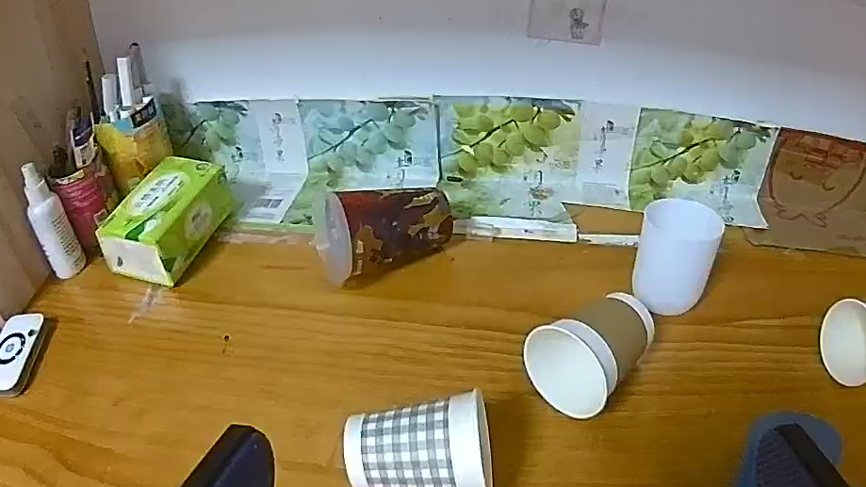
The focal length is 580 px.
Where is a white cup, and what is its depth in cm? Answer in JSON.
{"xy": [678, 255], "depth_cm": 44.7}
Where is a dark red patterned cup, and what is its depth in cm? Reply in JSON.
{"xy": [386, 233], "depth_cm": 48.4}
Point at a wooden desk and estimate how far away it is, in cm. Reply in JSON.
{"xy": [282, 349], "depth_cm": 44.8}
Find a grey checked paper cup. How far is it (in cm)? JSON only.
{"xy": [417, 444], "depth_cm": 32.5}
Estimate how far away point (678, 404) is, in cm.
42.1
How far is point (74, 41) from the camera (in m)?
0.491
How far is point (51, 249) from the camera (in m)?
0.472
